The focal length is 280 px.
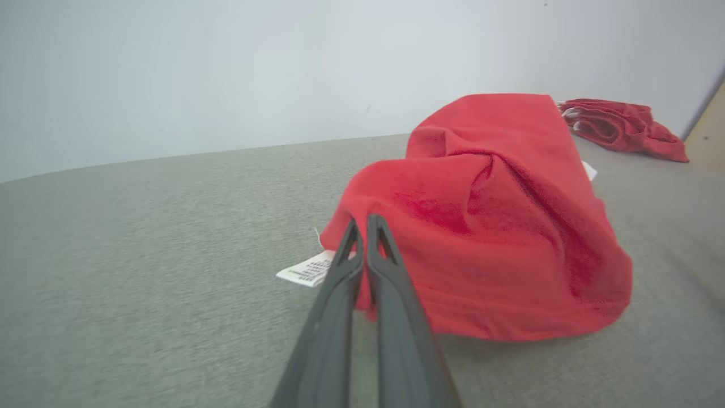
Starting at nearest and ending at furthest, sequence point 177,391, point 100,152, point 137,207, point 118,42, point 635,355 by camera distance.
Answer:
point 177,391, point 635,355, point 137,207, point 118,42, point 100,152

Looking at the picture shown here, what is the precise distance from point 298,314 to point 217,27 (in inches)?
19.01

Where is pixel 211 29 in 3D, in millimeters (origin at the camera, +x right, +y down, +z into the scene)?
(-242, -300, 420)

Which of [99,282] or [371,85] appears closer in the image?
[99,282]

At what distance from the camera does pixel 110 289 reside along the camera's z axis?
0.583ft

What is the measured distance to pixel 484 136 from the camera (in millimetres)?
186

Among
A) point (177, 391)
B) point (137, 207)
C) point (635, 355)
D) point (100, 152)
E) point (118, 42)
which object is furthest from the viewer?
point (100, 152)

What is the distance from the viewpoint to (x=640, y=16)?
61.9cm

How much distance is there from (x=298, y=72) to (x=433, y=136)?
1.311 feet

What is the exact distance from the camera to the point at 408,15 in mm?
490

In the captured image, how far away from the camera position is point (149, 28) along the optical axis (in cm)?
39.6

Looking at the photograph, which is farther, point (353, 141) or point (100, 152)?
point (100, 152)

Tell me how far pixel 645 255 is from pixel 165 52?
665 millimetres

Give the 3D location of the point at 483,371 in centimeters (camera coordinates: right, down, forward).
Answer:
(6.9, 8.9, 15.2)

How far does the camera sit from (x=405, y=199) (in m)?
0.139

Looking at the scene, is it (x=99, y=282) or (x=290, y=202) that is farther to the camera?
(x=290, y=202)

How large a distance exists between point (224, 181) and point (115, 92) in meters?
0.337

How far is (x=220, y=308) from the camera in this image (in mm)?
171

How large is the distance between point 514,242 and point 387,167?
81 millimetres

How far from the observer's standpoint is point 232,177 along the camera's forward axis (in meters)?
0.300

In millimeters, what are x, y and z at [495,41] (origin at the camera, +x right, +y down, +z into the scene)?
(282, -371, 562)

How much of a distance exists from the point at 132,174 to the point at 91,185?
4.1 centimetres

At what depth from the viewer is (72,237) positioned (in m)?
0.218
